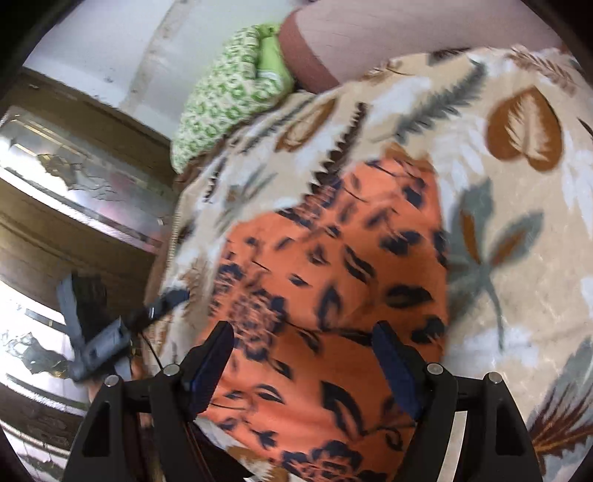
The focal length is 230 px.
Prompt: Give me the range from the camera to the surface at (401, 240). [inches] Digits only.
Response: 5.8

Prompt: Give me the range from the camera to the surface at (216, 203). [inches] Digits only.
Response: 19.8

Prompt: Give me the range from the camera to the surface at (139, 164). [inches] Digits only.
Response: 34.0

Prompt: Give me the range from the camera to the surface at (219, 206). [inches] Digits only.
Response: 19.0

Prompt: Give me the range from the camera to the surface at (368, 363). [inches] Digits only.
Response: 5.2

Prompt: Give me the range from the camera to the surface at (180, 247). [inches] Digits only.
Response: 22.6

